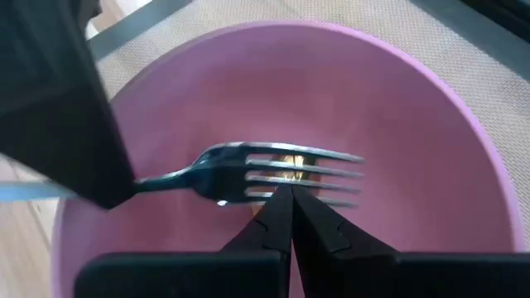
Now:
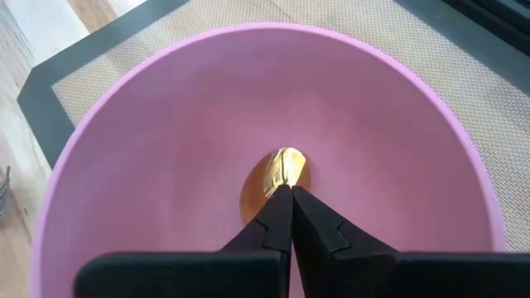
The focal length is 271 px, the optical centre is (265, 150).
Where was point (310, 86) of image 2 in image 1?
[321, 82]
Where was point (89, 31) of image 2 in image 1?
[97, 31]
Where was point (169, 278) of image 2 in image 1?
on the gripper
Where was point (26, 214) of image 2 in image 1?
[39, 211]
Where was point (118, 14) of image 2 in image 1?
[125, 14]
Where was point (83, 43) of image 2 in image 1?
[91, 42]
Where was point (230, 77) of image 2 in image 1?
[242, 73]
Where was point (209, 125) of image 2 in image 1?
[220, 122]
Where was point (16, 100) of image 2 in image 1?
hidden
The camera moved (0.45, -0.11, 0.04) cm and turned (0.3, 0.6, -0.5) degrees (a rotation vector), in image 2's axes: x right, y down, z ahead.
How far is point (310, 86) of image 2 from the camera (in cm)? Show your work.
Match in image 1: (321, 82)
Lens distortion: small
Without the rotation = (321, 82) rotated by (-0.3, -0.6, 0.5) degrees = (319, 84)
Disparity in x = 319 − 310 = 9 px, too small to triangulate
Depth ≈ 12.7 cm
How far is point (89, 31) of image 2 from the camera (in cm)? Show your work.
Match in image 1: (97, 31)
Lens distortion: small
Without the rotation = (97, 31) rotated by (-0.3, -0.6, 0.5) degrees = (94, 30)
Disparity in x = 94 − 89 = 5 px, too small to triangulate
Depth ≈ 21.9 cm
